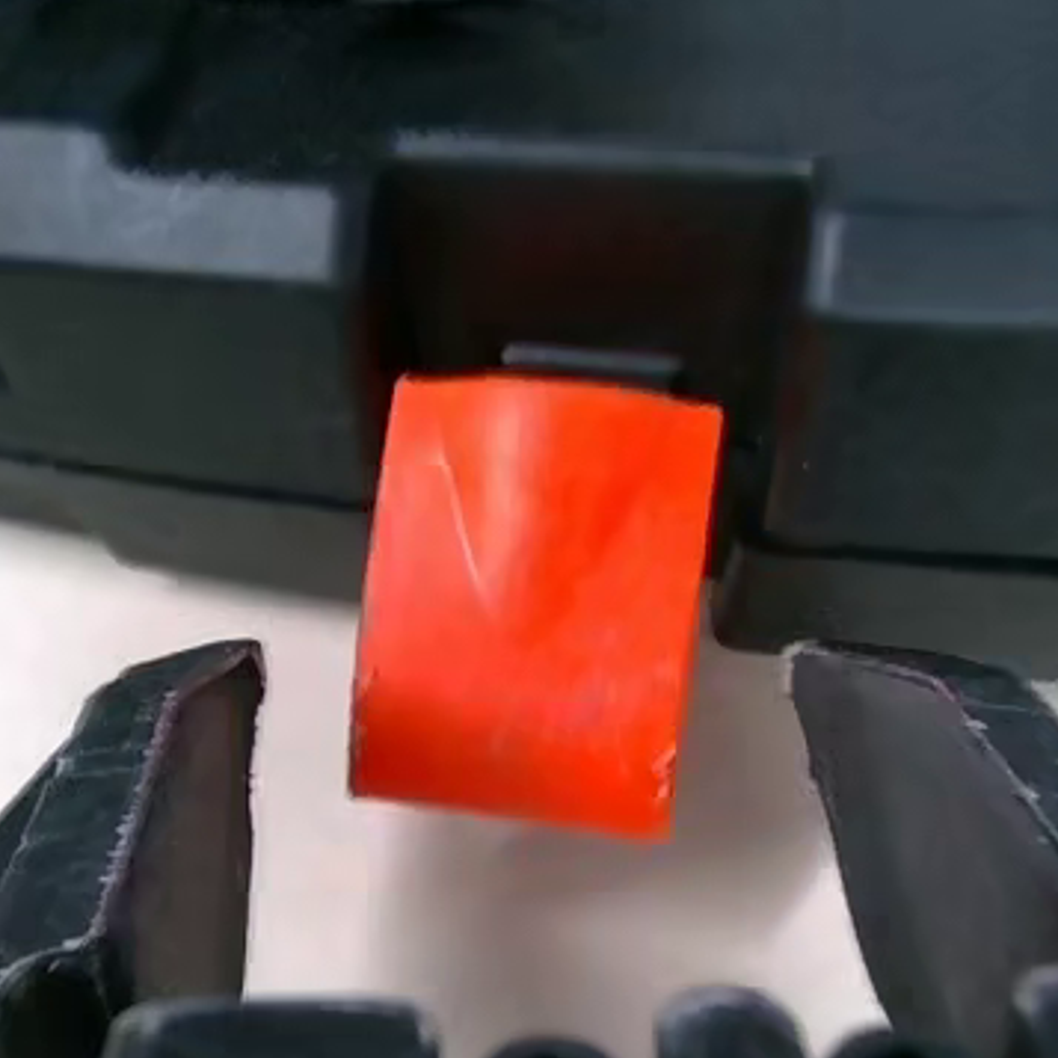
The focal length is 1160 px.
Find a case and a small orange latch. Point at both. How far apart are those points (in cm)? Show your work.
Case: pixel (1056, 274), depth: about 8.3 cm
Small orange latch: pixel (534, 600), depth: about 9.3 cm
Offset in the image plane: about 4.4 cm
Depth offset = 9.3 - 8.3 = 1.0 cm
Total distance = sqrt(offset in the image plane^2 + depth offset^2) = sqrt(4.4^2 + 1.0^2) = 4.5 cm
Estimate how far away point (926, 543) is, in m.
0.106
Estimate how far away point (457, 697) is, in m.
0.095
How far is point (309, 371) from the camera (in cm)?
10.0
